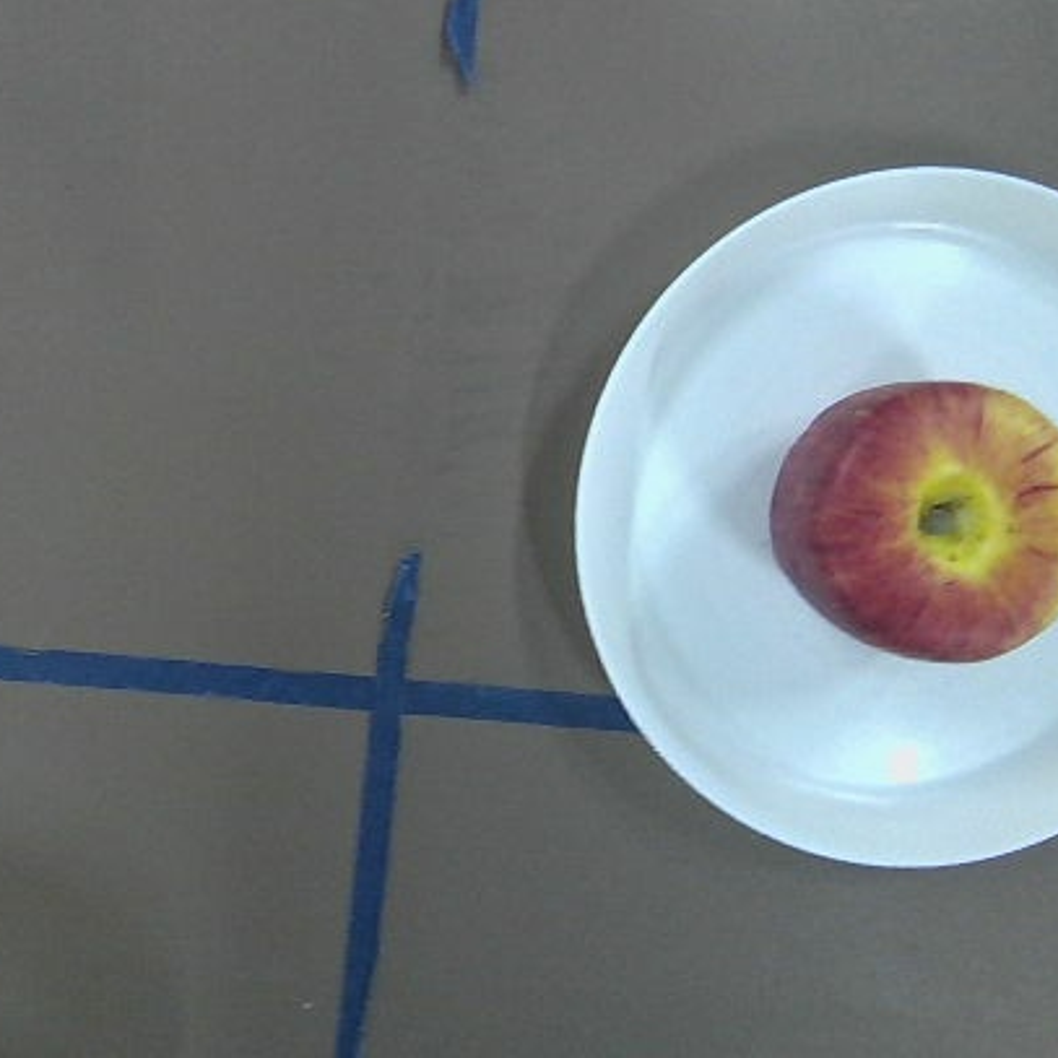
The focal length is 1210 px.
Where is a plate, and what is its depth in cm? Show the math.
Position in the image: (853, 752)
Edge pixels: (891, 170), (891, 864)
Span in pixels = 864 - 170 = 694 px
Actual span ≈ 18.7 cm
Depth = focal length × actual span / span in pixels = 1210 × 18.7 / 694 = 32.6 cm
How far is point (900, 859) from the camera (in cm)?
32.6
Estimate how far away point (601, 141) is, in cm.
33.6
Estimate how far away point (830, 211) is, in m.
0.324
